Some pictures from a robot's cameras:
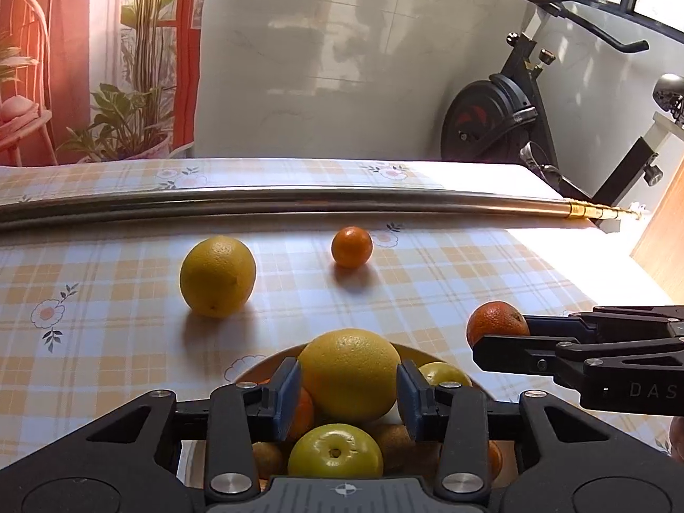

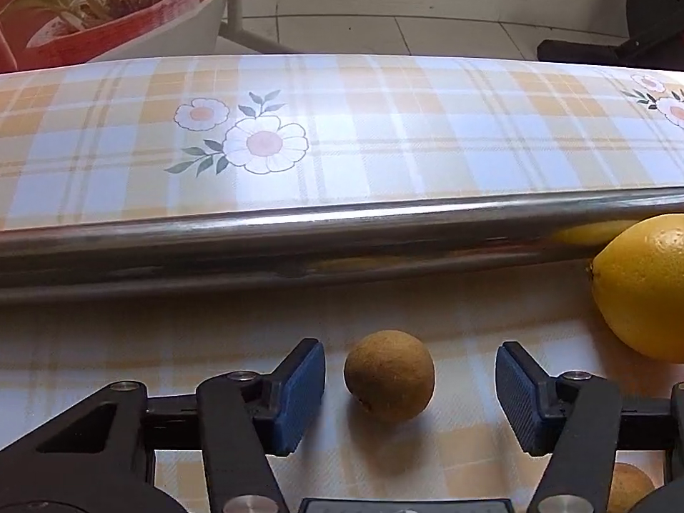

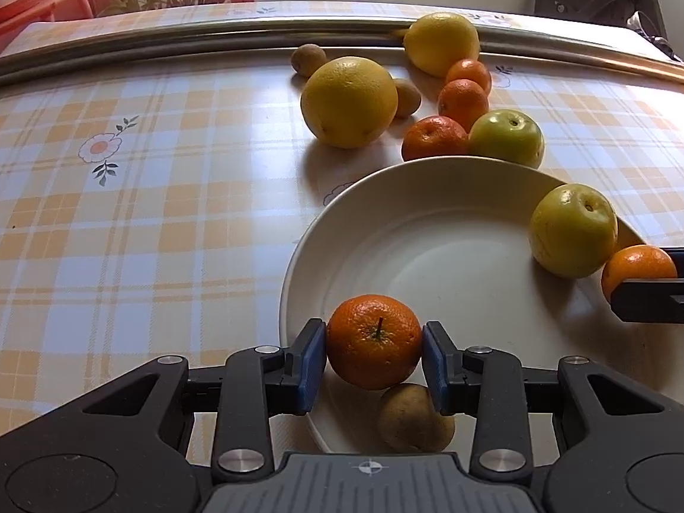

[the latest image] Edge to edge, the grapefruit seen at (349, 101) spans 58mm.
